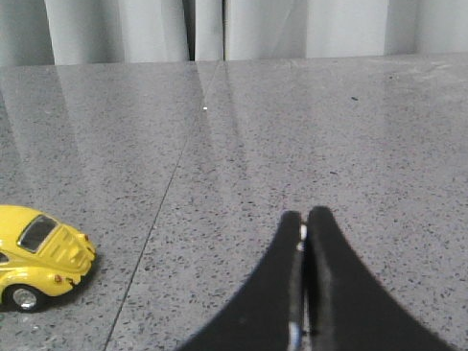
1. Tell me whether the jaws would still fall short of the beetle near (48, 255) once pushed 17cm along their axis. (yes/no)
no
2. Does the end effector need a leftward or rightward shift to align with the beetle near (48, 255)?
left
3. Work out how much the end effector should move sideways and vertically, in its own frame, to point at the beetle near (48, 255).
13.1cm left, 7.8cm down
